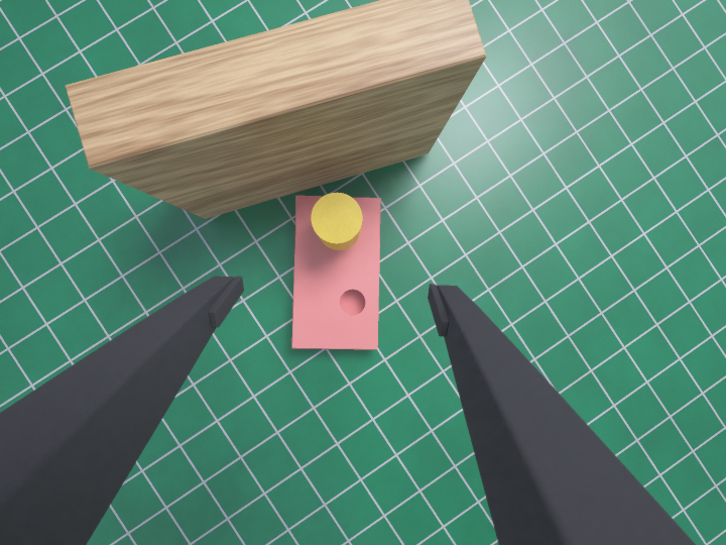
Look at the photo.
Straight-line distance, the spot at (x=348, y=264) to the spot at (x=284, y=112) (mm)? 109
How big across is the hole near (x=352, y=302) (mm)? 17
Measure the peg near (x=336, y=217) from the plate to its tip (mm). 38
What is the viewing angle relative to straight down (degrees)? 3
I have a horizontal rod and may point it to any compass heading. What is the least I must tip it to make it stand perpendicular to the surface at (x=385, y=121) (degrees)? 0
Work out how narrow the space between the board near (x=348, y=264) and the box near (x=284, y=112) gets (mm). 5
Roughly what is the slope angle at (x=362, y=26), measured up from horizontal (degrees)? 0
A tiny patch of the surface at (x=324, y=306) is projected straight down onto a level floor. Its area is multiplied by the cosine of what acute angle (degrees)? 0
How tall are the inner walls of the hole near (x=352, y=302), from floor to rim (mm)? 10
